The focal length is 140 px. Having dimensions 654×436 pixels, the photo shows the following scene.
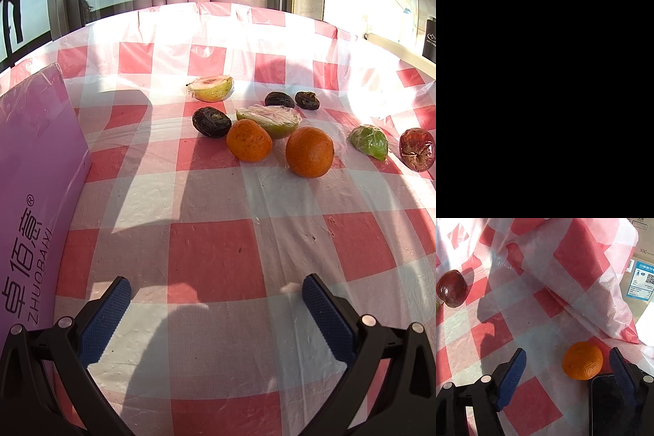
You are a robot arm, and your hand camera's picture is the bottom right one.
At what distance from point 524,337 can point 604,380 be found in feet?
0.362

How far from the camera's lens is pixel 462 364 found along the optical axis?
178mm

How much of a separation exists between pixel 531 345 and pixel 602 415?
0.116m

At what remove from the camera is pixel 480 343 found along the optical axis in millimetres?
191

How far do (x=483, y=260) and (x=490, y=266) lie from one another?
0.107 ft

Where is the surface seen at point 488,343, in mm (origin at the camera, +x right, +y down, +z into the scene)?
(-80, 24, 190)

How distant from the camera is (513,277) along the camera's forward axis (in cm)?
25.2

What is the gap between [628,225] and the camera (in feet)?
0.438

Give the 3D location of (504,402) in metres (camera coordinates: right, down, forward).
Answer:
(-0.025, 0.044, 0.073)

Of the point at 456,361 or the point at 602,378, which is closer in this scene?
the point at 602,378

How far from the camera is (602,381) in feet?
0.431

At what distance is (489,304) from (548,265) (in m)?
0.122

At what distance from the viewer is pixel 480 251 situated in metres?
0.275

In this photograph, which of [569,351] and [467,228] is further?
[467,228]

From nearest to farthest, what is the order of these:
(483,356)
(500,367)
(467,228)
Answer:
(500,367)
(483,356)
(467,228)

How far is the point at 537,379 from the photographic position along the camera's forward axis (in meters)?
0.158

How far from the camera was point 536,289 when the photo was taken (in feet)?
0.748

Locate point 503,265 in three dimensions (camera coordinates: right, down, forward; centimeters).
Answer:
(-9.0, -12.3, 27.1)

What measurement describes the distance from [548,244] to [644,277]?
255 millimetres

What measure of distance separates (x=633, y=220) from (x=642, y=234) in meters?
0.034

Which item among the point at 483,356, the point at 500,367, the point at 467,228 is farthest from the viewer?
the point at 467,228

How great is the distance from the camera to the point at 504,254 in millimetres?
253

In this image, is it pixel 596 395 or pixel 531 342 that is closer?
pixel 596 395
